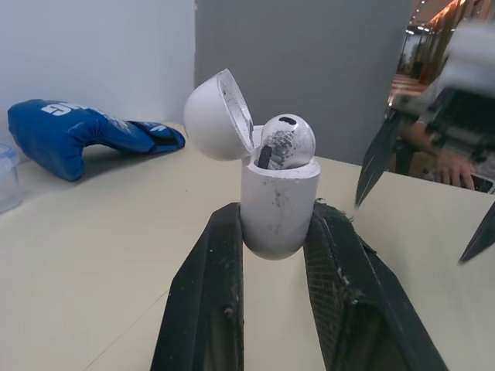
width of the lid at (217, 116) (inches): 0.7
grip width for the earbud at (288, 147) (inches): 0.5
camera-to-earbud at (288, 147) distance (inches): 2.9
